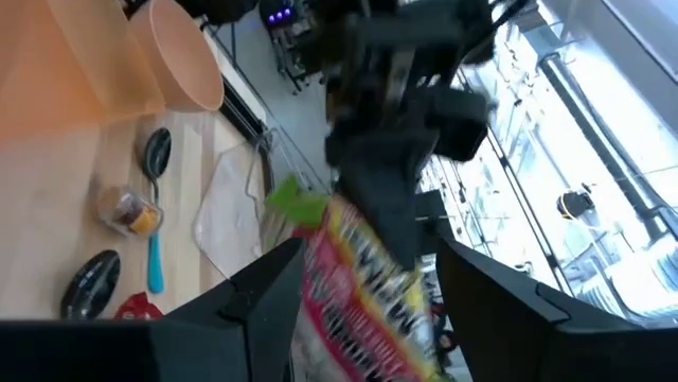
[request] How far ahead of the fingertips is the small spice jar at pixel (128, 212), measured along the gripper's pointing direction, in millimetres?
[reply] 210 mm
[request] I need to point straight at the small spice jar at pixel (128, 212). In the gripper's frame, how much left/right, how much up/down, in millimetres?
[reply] left by 216 mm; down by 80 mm
